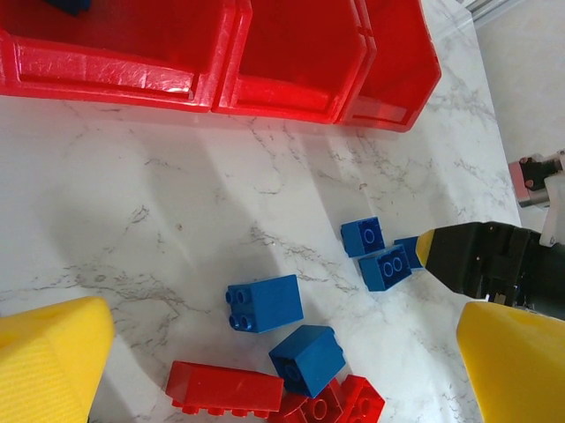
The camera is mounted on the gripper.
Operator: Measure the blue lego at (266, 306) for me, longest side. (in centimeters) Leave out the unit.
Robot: 4.7
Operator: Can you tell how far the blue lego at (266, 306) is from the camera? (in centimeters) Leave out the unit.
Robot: 22.3
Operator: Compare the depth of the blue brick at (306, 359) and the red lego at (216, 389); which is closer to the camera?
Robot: red lego
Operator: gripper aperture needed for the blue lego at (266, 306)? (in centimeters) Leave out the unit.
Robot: 3.1
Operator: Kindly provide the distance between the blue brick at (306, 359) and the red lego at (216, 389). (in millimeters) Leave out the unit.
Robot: 68
